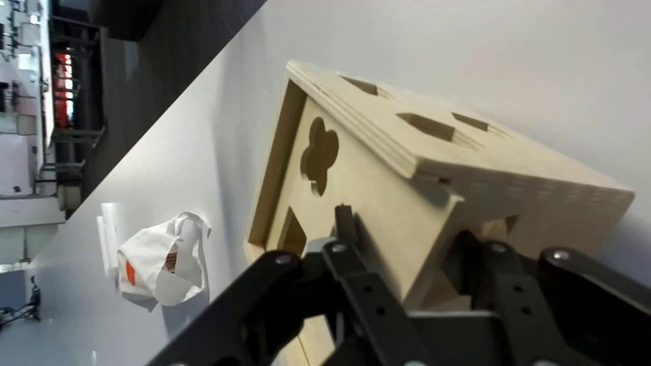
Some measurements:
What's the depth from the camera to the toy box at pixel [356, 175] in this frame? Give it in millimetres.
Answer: 164 millimetres
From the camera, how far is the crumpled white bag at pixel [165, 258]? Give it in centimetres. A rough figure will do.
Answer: 65 centimetres
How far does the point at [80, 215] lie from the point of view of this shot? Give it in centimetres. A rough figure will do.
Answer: 165 centimetres
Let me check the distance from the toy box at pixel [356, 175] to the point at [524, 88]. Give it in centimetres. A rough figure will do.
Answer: 16 centimetres
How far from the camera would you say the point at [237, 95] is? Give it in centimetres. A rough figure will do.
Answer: 57 centimetres
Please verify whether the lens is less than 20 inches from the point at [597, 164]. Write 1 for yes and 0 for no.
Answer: 1
